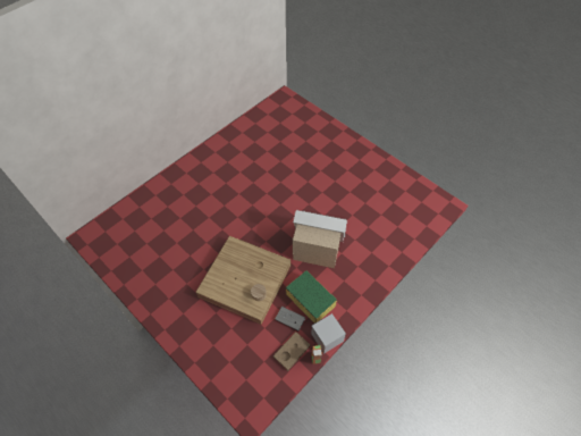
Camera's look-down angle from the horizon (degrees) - 57°
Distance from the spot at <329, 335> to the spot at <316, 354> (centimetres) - 5.8 centimeters
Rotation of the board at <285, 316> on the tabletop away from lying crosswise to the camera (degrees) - 27°
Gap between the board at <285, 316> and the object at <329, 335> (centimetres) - 2.9 centimeters
